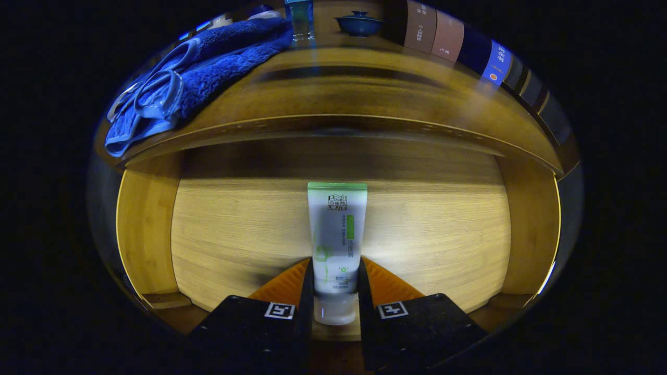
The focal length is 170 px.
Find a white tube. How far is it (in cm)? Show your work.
Location: (327, 236)
Opposite edges: (312, 253), (360, 253)
Size in pixels = 360 − 312 = 48 px
Actual size ≈ 3.6 cm
Distance = focal length × actual size / size in pixels = 170 × 3.6 / 48 = 12.8 cm
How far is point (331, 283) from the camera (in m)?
0.12
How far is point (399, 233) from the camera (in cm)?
15.4
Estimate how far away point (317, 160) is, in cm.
17.8
